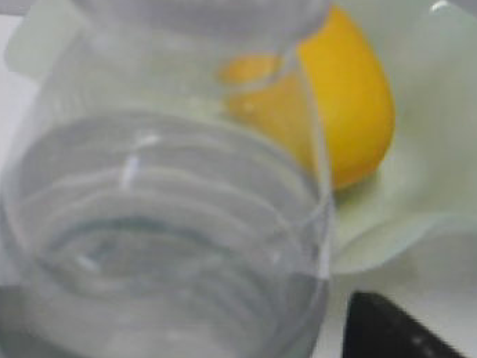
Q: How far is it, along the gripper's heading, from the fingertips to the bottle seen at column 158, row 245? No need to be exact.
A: approximately 5 in
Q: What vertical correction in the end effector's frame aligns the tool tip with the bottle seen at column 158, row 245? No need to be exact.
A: down: 2 in
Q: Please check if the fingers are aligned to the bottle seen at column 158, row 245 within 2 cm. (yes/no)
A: no
